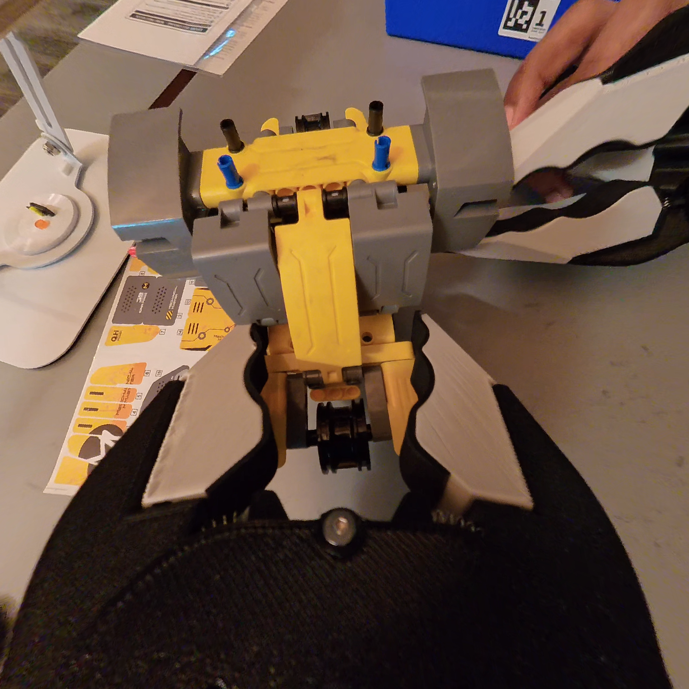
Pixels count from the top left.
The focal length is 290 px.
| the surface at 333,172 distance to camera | 94 millimeters |
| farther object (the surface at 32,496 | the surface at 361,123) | the surface at 32,496 |
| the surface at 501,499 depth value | 61 millimeters |
